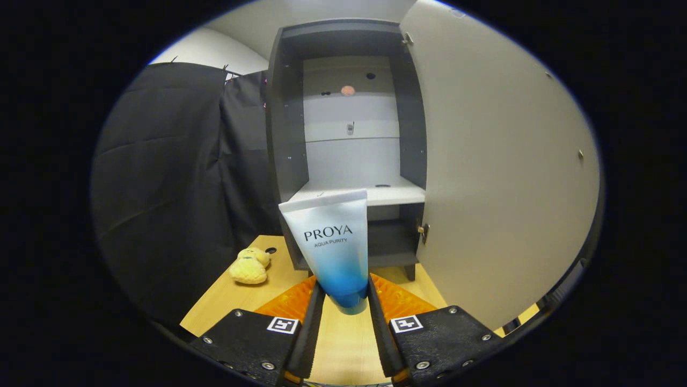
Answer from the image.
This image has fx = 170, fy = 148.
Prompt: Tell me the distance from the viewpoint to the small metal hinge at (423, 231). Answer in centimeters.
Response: Estimated at 40.7 cm.

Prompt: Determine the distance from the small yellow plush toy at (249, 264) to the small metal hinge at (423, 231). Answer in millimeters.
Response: I get 551 mm.

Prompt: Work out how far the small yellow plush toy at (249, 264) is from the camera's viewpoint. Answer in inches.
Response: 18.3 in.

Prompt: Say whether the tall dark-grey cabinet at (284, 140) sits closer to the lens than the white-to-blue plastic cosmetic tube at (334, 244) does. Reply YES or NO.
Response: NO

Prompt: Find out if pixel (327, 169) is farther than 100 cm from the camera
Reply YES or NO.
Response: NO

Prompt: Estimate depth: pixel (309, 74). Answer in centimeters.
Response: Approximately 51.5 cm.

